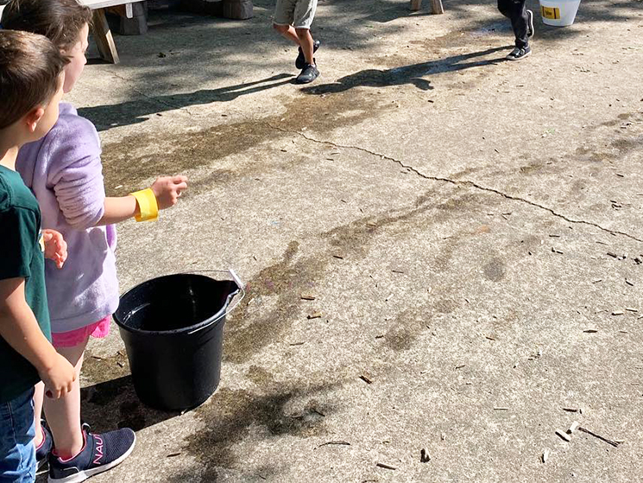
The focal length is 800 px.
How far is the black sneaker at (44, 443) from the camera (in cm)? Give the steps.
Edges: (44, 420), (38, 473)
True size across the line of sight ~ 17.4 cm
Apparent size = sqrt((44 - 38)**2 + (473 - 420)**2) = 53 px
Depth = focal length * true size / apparent size = 800 * 17.4 / 53 = 262.6 cm
